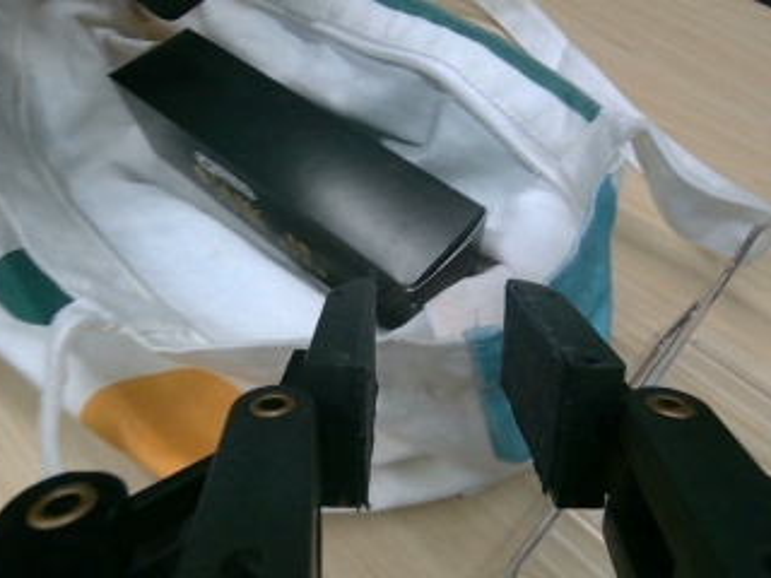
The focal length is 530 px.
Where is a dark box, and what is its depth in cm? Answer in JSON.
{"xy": [345, 205], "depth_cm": 20.5}
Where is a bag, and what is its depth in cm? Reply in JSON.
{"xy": [121, 290], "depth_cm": 19.7}
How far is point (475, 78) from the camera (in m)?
0.223
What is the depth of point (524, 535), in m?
0.198
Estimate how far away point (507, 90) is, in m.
0.219
